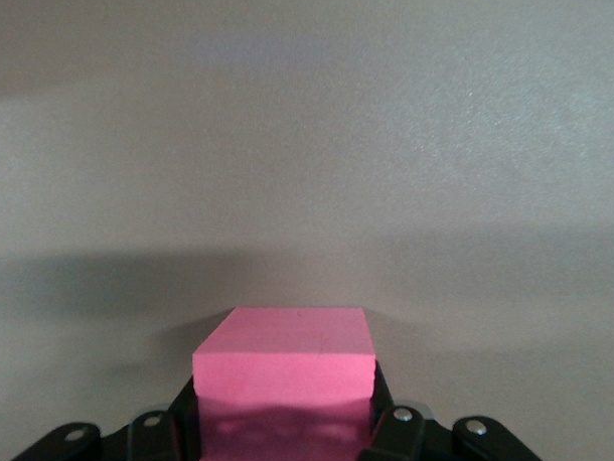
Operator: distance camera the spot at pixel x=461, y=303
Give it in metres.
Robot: 0.180 m
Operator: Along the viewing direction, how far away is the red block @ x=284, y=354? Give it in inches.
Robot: 4.9 in
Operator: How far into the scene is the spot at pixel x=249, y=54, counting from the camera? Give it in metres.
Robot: 0.176 m
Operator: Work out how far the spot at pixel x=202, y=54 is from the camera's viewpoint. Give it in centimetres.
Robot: 17.7 cm
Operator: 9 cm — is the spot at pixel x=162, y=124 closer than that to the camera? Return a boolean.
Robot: false
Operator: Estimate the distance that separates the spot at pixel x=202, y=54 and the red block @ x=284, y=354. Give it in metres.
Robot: 0.136 m
